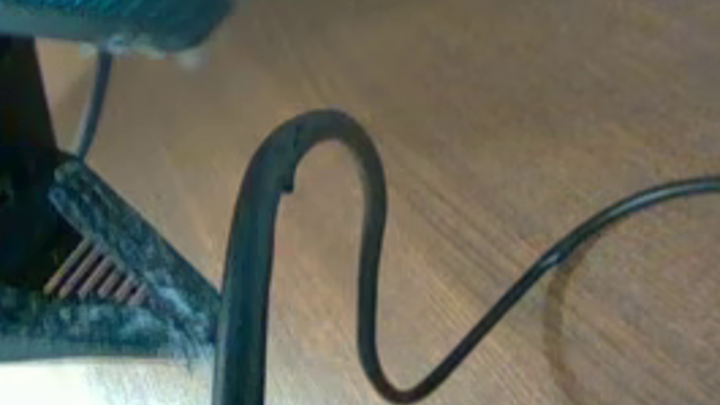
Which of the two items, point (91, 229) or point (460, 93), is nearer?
point (91, 229)

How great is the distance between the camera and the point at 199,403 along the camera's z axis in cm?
46.8

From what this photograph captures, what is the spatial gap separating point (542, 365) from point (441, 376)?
4.6 cm

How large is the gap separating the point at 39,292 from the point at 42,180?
0.035 metres

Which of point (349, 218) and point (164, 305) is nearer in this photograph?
point (164, 305)

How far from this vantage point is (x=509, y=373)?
37.2 cm

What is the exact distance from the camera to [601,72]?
0.434 meters

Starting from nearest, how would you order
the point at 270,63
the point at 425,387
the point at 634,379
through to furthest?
1. the point at 634,379
2. the point at 425,387
3. the point at 270,63

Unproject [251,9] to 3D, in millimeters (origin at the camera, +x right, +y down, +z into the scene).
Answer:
(-88, -155, 695)

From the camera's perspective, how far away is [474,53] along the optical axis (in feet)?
1.634

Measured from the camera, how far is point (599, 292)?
369 millimetres

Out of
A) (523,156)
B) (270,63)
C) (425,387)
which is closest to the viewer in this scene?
(425,387)

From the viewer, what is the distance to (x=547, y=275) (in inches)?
15.27

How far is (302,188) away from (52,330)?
313mm

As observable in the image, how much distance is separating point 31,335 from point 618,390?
220 mm

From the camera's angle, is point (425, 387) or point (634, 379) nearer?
point (634, 379)

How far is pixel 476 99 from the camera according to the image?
0.476 m

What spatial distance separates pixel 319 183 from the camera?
0.514 meters

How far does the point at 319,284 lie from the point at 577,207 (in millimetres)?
140

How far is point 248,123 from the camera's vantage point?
1.969ft

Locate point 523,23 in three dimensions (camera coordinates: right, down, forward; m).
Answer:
(0.087, -0.098, 0.490)

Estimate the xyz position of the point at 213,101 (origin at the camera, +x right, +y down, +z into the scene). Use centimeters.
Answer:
(-11.0, -7.5, 64.8)

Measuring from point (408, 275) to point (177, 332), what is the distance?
23.0 centimetres
